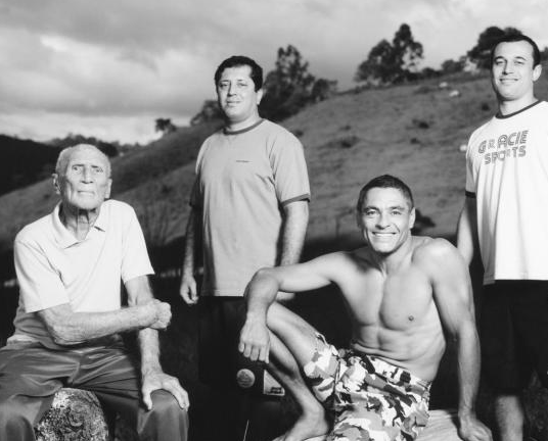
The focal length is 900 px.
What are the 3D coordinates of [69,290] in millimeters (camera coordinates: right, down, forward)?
(-1001, 341, 4333)

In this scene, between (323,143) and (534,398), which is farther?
(323,143)

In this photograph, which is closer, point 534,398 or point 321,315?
point 534,398

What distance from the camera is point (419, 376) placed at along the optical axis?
14.6 ft

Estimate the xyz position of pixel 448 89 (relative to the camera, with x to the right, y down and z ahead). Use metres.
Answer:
(1.60, -1.20, 8.49)

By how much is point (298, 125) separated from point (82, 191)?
350 centimetres

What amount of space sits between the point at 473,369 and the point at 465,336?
16 centimetres

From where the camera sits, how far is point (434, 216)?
8.07m

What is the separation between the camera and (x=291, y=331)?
444cm

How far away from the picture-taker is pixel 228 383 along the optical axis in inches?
200

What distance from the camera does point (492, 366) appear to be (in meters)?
4.57

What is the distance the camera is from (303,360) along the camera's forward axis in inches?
175

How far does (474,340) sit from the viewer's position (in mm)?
4329

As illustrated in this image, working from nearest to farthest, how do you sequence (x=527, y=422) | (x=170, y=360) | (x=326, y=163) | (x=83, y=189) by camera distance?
(x=83, y=189) → (x=527, y=422) → (x=170, y=360) → (x=326, y=163)

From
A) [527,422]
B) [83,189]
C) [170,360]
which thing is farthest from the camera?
[170,360]

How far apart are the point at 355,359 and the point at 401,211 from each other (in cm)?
77

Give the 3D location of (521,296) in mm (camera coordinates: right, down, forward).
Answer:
(1198, 371, 4417)

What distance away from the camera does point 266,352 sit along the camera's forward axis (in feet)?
13.9

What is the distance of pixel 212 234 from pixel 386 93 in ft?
9.02

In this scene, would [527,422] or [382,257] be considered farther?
[527,422]

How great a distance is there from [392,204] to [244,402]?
61.6 inches

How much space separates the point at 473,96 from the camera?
28.6 feet

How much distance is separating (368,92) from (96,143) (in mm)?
2341
